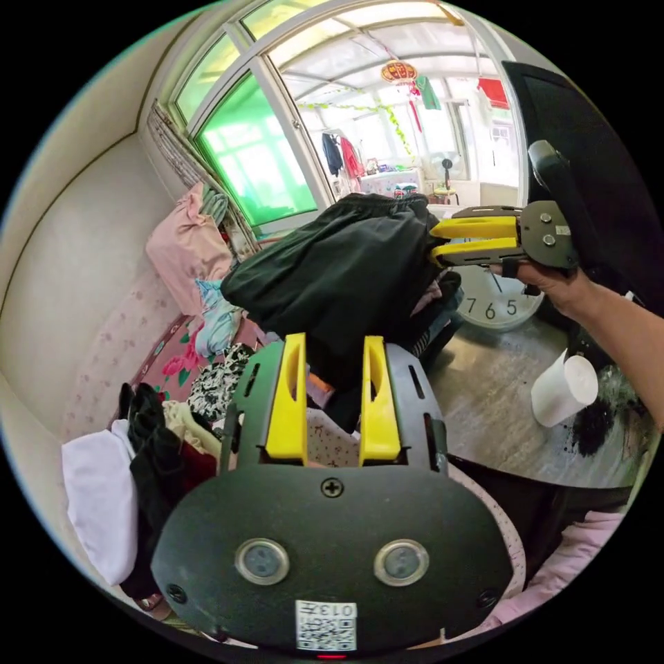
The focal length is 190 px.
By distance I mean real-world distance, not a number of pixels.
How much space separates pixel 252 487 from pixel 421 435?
0.062 metres

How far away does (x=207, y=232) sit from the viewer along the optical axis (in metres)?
1.203

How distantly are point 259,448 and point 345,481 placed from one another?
33mm

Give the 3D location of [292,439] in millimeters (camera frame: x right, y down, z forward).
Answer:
(-16, 38, 65)

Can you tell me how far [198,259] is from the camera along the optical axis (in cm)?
125.1

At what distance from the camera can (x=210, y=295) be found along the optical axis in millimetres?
1461

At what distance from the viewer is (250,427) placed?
0.221 ft

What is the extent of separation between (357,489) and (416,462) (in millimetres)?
25

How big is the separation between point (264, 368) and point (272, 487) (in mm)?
58

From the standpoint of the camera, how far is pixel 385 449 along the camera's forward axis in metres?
0.062

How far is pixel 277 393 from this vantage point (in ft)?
0.265

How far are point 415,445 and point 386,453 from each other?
0.012 m

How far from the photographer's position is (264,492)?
4.3 centimetres

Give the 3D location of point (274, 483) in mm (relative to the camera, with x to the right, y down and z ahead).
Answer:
(-18, 43, 46)

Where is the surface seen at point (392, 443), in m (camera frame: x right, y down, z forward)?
(0.021, 0.039, 0.064)

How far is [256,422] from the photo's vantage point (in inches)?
2.72

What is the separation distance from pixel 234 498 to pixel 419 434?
2.65 inches

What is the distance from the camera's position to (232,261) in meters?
1.524
